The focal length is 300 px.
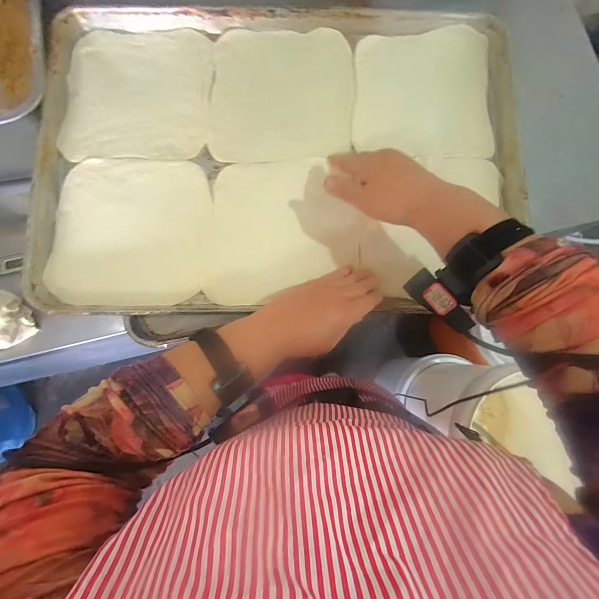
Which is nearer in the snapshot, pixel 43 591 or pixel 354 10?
pixel 43 591

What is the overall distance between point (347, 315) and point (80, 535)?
0.261 m

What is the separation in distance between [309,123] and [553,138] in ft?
1.551

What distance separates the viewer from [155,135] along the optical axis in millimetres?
396

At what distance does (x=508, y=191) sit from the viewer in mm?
391

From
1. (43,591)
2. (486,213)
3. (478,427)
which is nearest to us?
(43,591)

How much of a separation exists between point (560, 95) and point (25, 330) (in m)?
0.987

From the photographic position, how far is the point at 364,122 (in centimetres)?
40.5

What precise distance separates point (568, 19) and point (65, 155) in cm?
86.4

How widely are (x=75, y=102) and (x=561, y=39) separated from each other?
0.809m

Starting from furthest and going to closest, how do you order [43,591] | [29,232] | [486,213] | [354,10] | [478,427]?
[478,427] > [354,10] > [29,232] > [486,213] > [43,591]

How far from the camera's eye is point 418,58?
15.97 inches

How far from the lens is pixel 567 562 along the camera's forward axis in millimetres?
141

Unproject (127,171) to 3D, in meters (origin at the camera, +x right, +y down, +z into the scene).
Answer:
(-0.219, -0.164, 0.386)

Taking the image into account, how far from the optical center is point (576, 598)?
0.419 feet

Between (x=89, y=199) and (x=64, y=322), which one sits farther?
(x=64, y=322)

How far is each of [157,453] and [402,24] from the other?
57.3 cm

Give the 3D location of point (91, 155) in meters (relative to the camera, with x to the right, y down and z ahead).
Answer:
(-0.272, -0.188, 0.395)

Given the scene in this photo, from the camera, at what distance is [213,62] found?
411mm

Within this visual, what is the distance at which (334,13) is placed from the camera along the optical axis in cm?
40.7

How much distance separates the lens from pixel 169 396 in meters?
0.249

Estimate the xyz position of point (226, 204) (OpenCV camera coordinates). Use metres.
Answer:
(-0.094, -0.123, 0.390)

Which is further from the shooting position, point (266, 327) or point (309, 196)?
point (309, 196)
